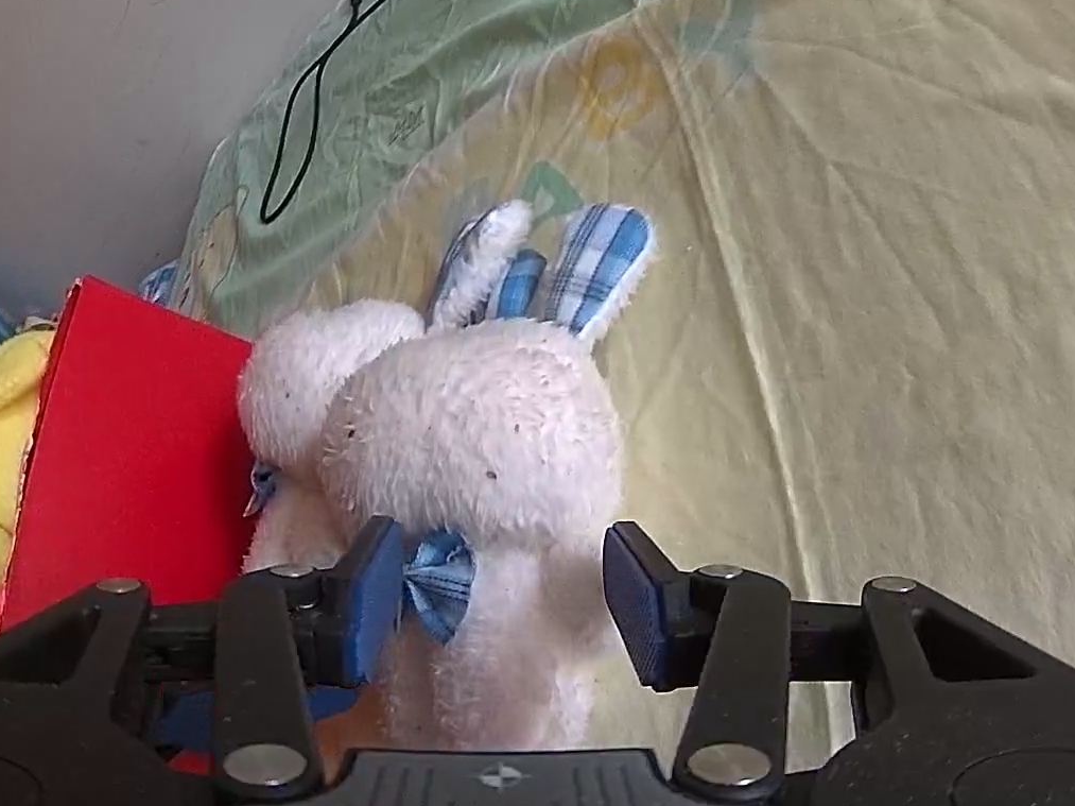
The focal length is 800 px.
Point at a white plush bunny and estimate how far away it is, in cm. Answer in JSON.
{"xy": [482, 436], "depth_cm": 17.1}
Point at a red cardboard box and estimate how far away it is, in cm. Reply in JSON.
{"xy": [140, 450], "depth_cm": 27.9}
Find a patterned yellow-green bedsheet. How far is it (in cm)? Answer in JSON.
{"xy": [954, 38], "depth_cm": 16.8}
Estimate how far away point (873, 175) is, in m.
0.178
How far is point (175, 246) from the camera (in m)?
0.919
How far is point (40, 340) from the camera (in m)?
0.265
